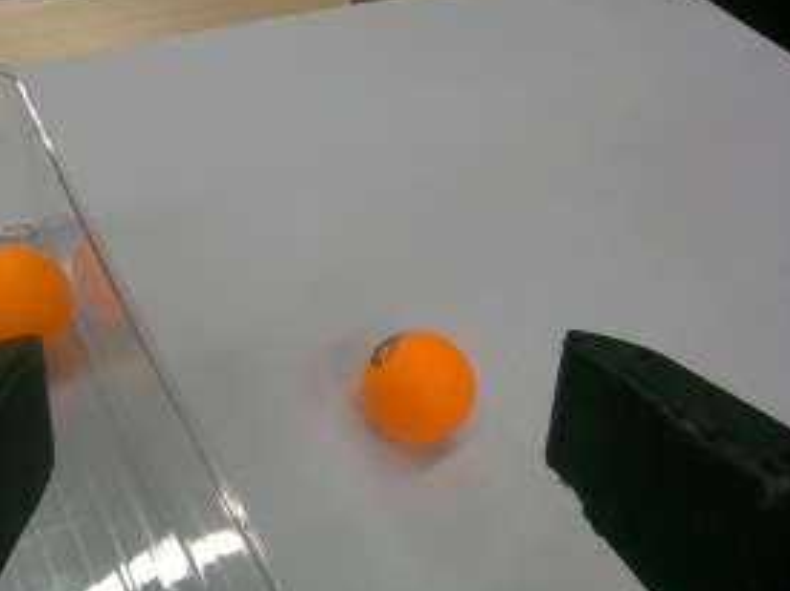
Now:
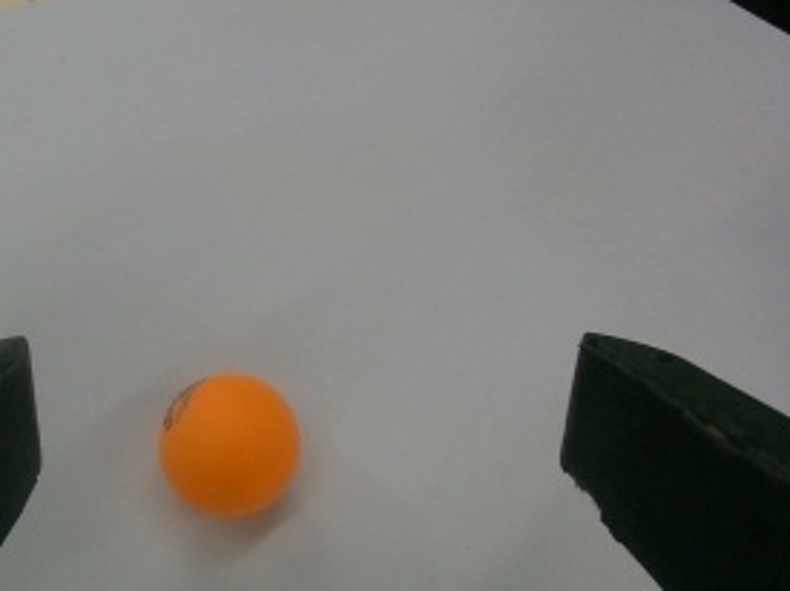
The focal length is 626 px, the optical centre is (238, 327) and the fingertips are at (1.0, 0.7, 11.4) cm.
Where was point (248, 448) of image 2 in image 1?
[440, 388]
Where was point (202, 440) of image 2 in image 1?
[404, 380]
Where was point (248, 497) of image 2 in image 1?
[435, 428]
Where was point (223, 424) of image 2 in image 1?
[420, 369]
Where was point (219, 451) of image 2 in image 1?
[419, 388]
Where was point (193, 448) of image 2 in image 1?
[399, 384]
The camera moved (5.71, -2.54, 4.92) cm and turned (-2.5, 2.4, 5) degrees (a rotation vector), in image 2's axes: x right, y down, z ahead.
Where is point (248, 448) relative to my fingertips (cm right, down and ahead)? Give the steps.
Same point in image 1: (440, 388)
Lens distortion: small
Without the rotation = (440, 388) rotated by (2.5, -2.4, -5) degrees = (414, 344)
Parallax in x = 414 - 248 = 166 px
Pixels from centre = 414 - 238 = 176 px
Depth = (focal length * move right - pixels from centre * move ahead) / parallax = (626 * 5.71 - 176 * 4.92) / 166 = (3574.46 - 865.92) / 166 = 2708.54 / 166 = 16.3 cm
Right of the camera = (x - centre x) * depth / focal length = (248 - 238) * 16.3 / 626 = 0.3 cm
Down from the camera = (y - centre y) * depth / focal length = (448 - 327) * 16.3 / 626 = 3.2 cm
Offset = (right, down, depth) - fingertips = (0.3, 3.2, 16.3) - (1.0, 0.7, 11.4) = (-0.7, 2.5, 4.9) cm
Between the fingers? no
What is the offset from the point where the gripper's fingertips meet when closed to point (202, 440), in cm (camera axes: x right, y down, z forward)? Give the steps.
Same point in image 1: (404, 380)
Lens distortion: small
Without the rotation = (404, 380) rotated by (2.5, -2.4, -5) degrees = (379, 339)
Parallax in x = 379 - 202 = 177 px
Pixels from centre = 379 - 238 = 141 px
Depth = (focal length * move right - pixels from centre * move ahead) / parallax = (626 * 5.71 - 141 * 4.92) / 177 = (3574.46 - 693.72) / 177 = 2880.74 / 177 = 16.3 cm
Right of the camera = (x - centre x) * depth / focal length = (202 - 238) * 16.3 / 626 = -0.9 cm
Down from the camera = (y - centre y) * depth / focal length = (440 - 327) * 16.3 / 626 = 2.9 cm
Offset = (right, down, depth) - fingertips = (-0.9, 2.9, 16.3) - (1.0, 0.7, 11.4) = (-1.9, 2.2, 4.9) cm
Between the fingers? no
